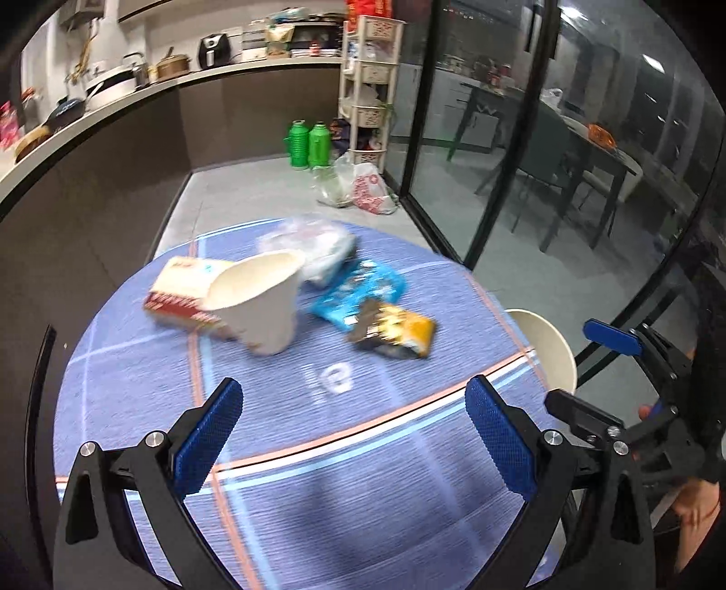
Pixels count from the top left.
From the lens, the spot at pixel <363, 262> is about 325mm away.
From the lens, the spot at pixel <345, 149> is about 1518mm away.
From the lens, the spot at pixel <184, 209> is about 1384mm away.
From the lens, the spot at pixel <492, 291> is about 978mm away.
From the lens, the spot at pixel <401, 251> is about 359mm away.
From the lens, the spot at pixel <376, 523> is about 166mm away.
